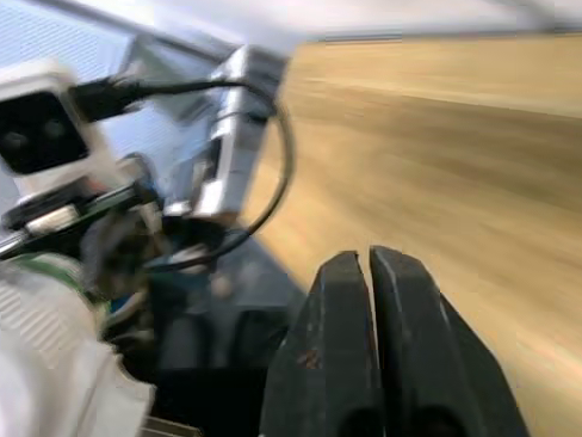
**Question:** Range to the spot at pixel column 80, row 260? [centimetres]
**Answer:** 21.9 centimetres

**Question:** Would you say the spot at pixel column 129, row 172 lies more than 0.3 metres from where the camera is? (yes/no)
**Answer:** no

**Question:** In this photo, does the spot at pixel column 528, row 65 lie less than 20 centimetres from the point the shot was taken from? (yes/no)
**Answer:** no

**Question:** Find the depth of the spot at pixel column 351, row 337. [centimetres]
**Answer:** 6.6 centimetres

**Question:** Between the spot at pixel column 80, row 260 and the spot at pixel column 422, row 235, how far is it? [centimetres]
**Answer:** 26.2 centimetres

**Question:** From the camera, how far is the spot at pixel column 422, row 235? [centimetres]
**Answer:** 38.1 centimetres

